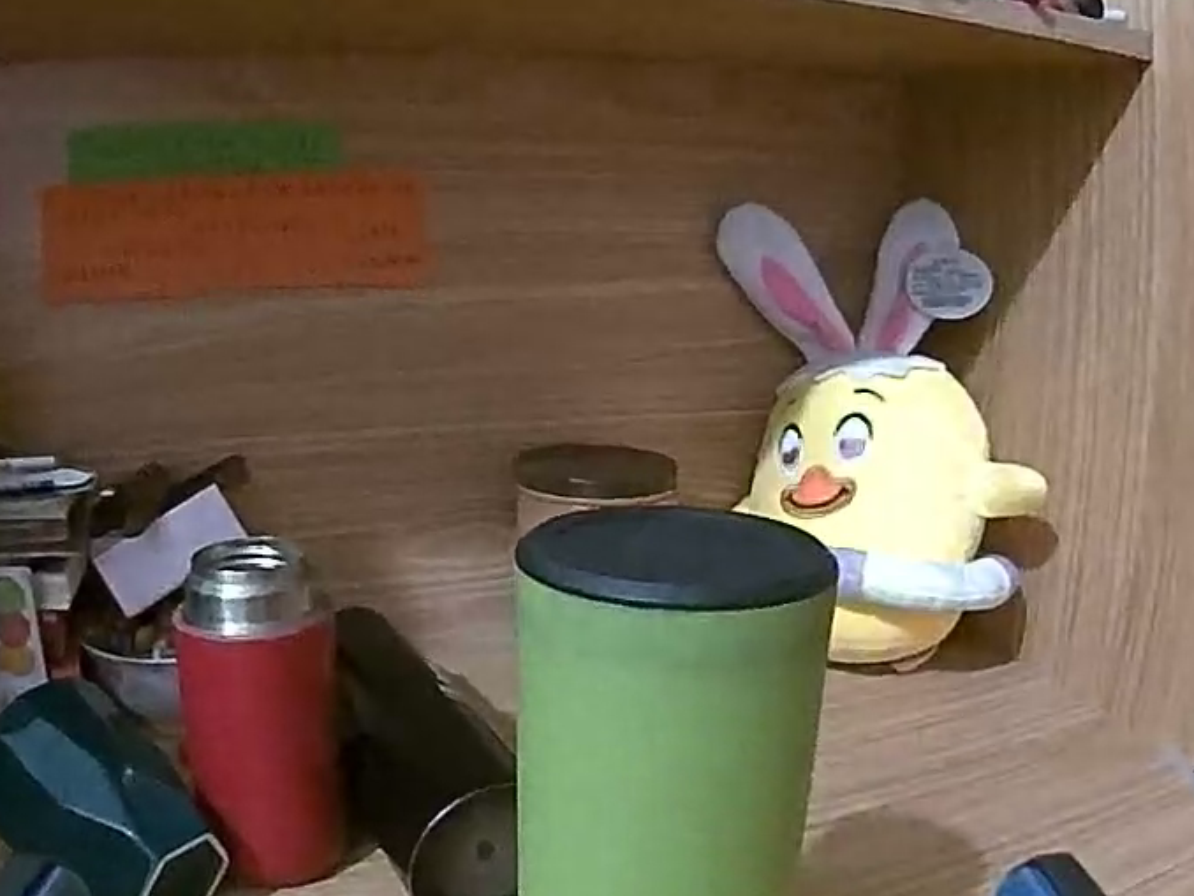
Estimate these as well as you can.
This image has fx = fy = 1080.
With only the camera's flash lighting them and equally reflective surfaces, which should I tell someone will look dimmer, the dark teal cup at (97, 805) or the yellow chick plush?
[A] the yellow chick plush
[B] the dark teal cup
[A] the yellow chick plush

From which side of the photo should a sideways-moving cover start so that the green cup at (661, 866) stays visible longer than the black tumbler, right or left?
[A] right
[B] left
[B] left

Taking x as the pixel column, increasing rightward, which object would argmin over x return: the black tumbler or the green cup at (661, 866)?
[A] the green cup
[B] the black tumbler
[B] the black tumbler

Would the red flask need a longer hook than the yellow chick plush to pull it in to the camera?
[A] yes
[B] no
[B] no

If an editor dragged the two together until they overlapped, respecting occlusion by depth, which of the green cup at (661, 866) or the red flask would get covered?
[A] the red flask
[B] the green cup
[A] the red flask

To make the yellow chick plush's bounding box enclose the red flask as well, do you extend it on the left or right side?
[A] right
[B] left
[B] left

